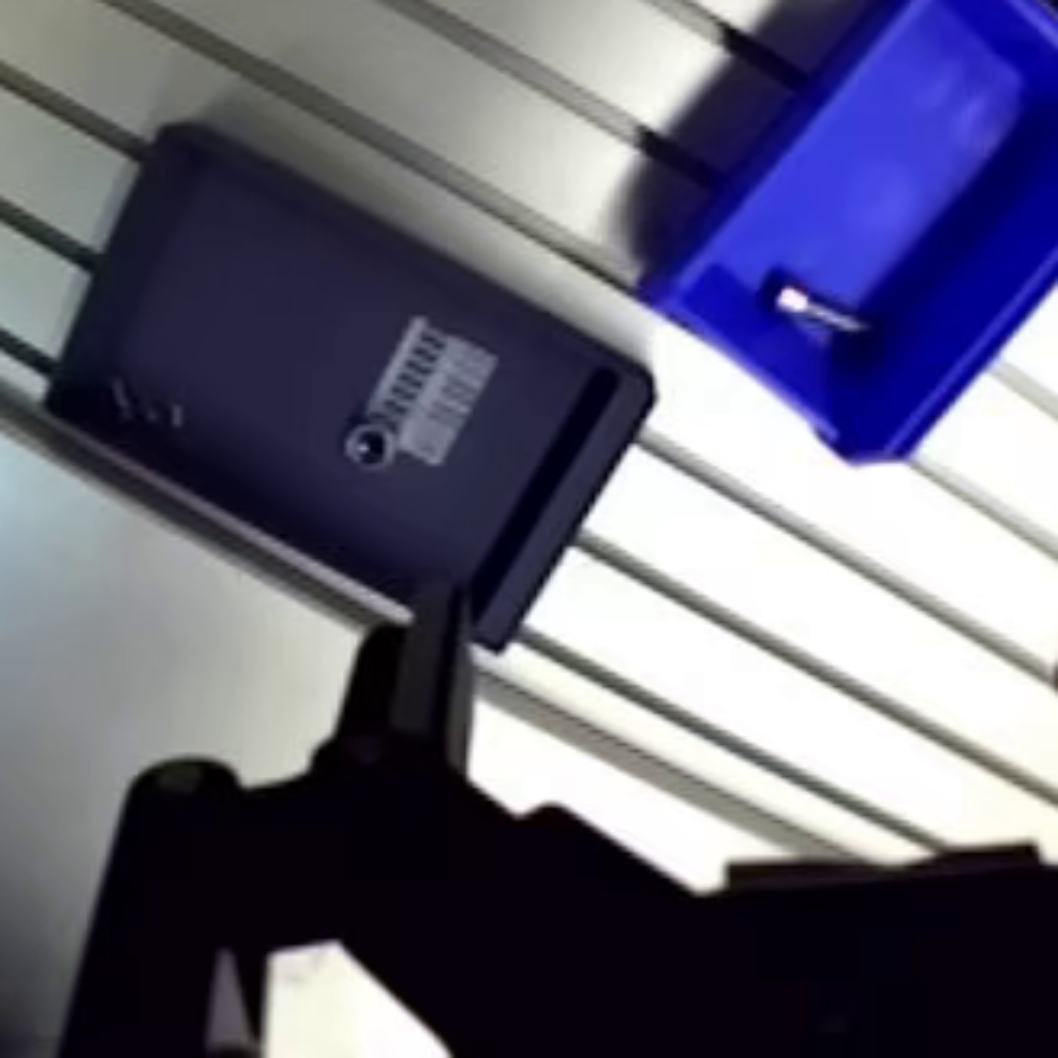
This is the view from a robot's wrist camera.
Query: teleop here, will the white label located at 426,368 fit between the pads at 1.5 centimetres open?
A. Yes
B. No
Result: B. No
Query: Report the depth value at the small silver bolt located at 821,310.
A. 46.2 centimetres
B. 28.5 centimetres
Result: A. 46.2 centimetres
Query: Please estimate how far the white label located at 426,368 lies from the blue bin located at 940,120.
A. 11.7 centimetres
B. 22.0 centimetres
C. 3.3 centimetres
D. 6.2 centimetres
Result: B. 22.0 centimetres
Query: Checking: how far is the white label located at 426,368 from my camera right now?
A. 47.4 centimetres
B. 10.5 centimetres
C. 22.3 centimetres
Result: A. 47.4 centimetres
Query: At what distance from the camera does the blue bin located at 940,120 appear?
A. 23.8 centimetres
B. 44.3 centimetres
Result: B. 44.3 centimetres
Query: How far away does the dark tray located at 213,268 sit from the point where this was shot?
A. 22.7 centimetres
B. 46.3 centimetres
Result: B. 46.3 centimetres
